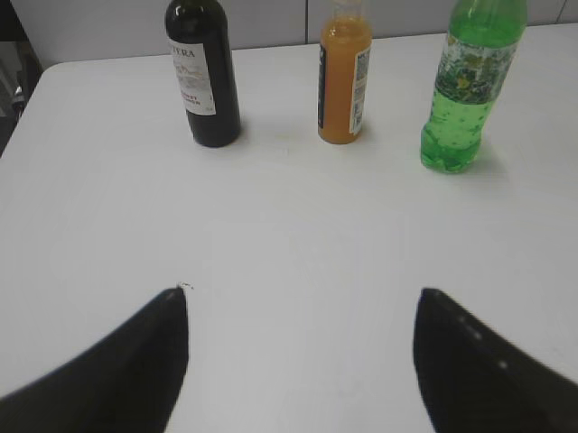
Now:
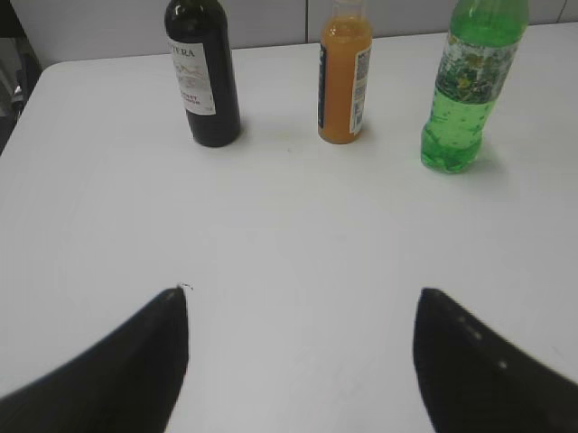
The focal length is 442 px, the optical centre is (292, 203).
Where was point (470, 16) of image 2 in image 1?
[469, 17]
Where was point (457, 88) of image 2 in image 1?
[456, 89]
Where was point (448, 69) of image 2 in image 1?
[447, 69]
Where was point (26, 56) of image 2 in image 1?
[27, 57]
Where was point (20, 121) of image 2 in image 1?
[20, 121]
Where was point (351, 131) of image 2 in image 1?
[351, 131]
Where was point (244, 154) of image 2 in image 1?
[244, 154]
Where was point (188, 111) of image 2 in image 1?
[188, 111]
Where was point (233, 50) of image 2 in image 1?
[233, 51]
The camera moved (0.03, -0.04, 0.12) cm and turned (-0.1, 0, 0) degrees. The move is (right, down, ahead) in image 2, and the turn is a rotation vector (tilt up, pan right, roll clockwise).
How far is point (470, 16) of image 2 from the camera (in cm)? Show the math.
In image 1: (469, 17)
Lens distortion: small
With the camera's turn undone = (469, 17) rotated by (0.1, 0, 0) degrees = (469, 16)
Parallax in x = 469 − 470 = -1 px, too small to triangulate
Depth ≈ 34.6 cm
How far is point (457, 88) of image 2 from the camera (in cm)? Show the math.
In image 1: (456, 89)
Lens distortion: small
With the camera's turn undone = (456, 89) rotated by (0.1, 0, 0) degrees = (456, 88)
Parallax in x = 456 − 457 = -1 px, too small to triangulate
Depth ≈ 38.5 cm
